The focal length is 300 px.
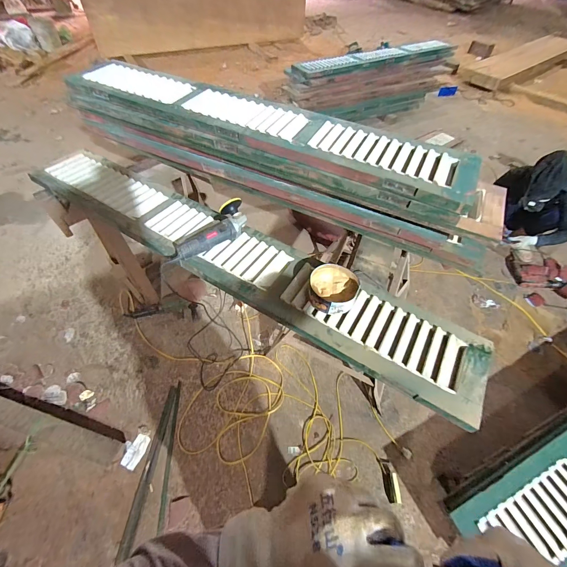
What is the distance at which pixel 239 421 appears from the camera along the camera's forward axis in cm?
140.8

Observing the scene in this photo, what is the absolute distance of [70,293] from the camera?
6.185ft

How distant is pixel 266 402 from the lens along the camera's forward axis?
1447 millimetres

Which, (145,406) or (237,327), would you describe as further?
(237,327)

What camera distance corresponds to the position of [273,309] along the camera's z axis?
0.890 meters

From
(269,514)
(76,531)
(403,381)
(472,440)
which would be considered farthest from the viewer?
(472,440)

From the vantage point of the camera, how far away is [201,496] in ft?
4.067

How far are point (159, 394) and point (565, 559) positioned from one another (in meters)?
1.642

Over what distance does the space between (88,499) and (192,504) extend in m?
0.431

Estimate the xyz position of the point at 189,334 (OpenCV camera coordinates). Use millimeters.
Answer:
(-532, 289, 1669)

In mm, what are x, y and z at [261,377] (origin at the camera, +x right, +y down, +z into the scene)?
(-112, 485, 1529)

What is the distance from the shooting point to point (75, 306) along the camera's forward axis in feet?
5.768

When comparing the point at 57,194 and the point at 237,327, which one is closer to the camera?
the point at 57,194

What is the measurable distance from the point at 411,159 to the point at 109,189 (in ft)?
3.922

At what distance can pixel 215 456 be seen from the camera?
132.9cm

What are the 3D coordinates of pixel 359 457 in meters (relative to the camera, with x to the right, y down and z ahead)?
(0.345, 0.783, 1.331)

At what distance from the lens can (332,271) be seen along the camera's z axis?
3.112 feet

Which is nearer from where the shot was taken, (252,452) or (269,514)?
(269,514)

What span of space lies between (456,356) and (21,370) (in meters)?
2.005

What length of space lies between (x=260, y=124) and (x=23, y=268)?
6.337ft

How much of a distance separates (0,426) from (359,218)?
1854mm

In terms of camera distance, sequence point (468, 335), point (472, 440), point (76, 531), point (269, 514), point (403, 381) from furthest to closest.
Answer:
point (472, 440)
point (76, 531)
point (468, 335)
point (403, 381)
point (269, 514)

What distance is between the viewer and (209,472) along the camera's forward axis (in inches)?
50.99
